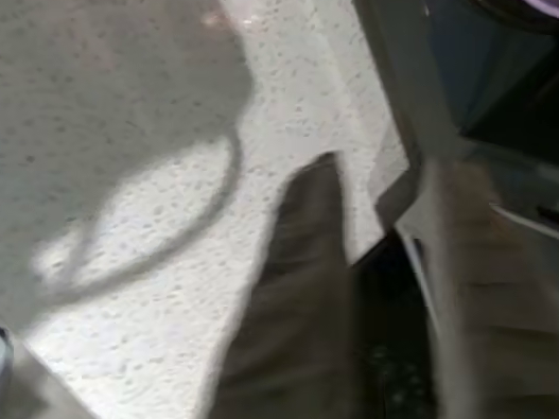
### I'd like the distance from the camera to pixel (476,133). Answer in millimeters.
319 mm

### Is pixel (204,103) out past 480 mm from the camera? Reply YES or NO.
NO

### How much distance separates the camera from pixel (174,133), in millimeters?
303 mm

